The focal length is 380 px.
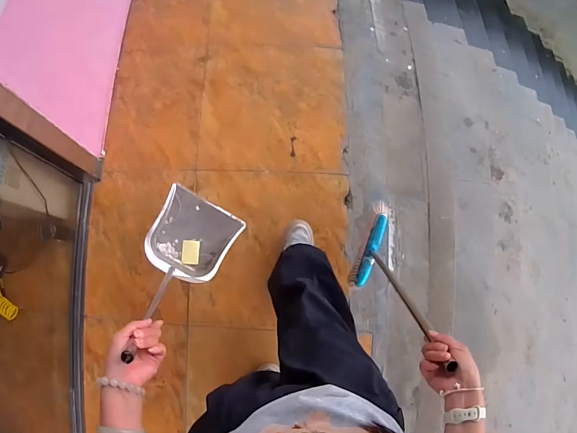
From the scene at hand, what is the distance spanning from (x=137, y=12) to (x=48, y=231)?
1.135m

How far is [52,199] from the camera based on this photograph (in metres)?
1.253

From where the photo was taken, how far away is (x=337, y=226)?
1453 mm

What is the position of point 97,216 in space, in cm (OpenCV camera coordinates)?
(-76.2, -1.2, 140.3)

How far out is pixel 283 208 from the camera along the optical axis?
4.773 ft

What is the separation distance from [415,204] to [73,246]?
1.430 metres

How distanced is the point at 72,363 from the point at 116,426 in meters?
1.132

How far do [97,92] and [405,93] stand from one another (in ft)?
4.473

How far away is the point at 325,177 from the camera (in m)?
1.493

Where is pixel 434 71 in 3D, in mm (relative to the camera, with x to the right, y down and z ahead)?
(747, -738, 1735)

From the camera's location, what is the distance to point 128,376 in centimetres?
43.5

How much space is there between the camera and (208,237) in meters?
1.218

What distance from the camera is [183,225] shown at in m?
1.191

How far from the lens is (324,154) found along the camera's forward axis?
4.883ft

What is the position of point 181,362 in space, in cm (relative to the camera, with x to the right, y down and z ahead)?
(-38.8, 53.5, 129.6)

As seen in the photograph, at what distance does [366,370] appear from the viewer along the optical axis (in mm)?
650

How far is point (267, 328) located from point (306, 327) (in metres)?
0.577

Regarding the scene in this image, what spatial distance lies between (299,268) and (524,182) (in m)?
1.768
